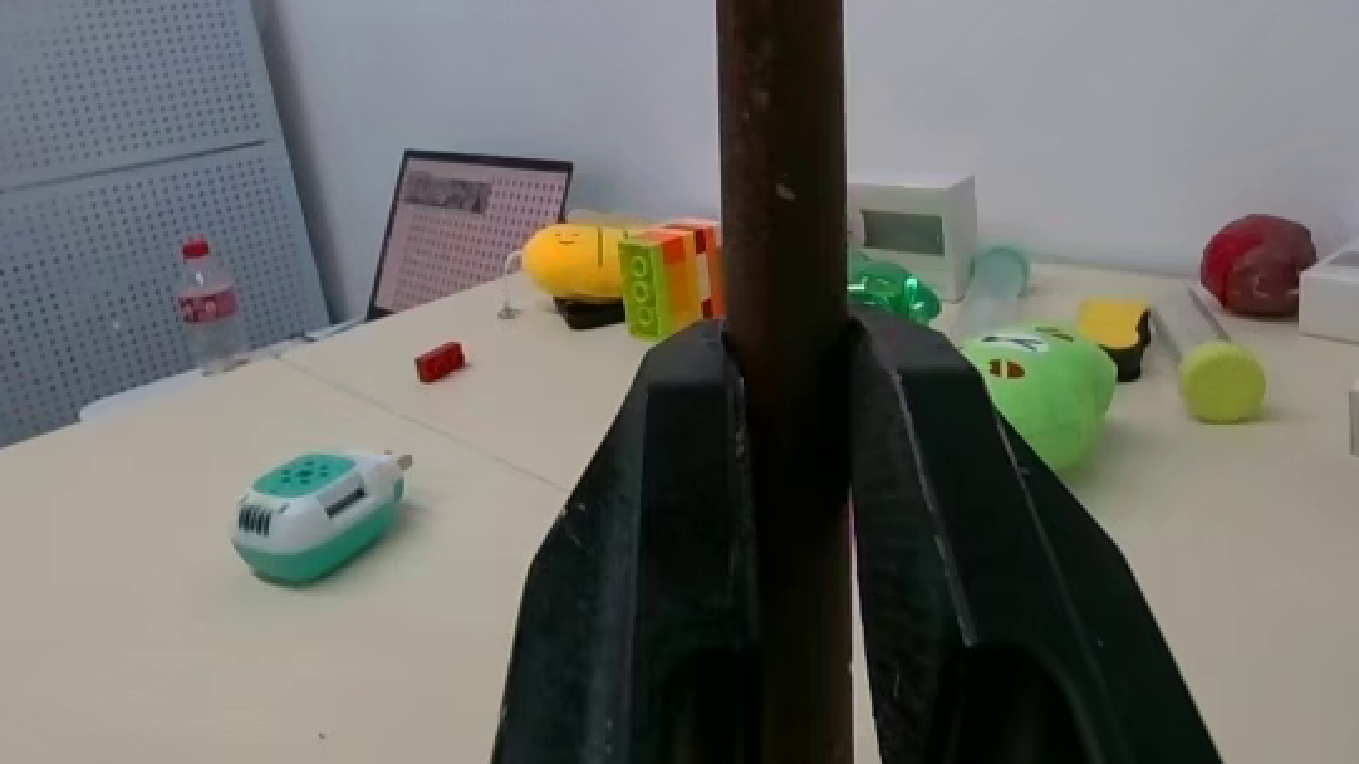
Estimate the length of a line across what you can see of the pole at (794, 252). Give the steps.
Actual span ≈ 1.0 cm
Edge pixels: (727, 254), (842, 252)
Span in the image = √((842 − 727)² + (254 − 252)²) = 115 px
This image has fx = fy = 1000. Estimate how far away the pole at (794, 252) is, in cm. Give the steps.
Distance from the camera = focal length × actual span / span in the image = 1000 × 1.0 / 115 = 8.7 cm
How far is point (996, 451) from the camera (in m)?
0.071
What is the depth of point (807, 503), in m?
0.091
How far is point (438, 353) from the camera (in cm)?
62.7
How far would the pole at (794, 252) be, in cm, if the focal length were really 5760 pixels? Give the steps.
Distance from the camera = focal length × actual span / span in the image = 5760 × 1.0 / 115 = 50.1 cm
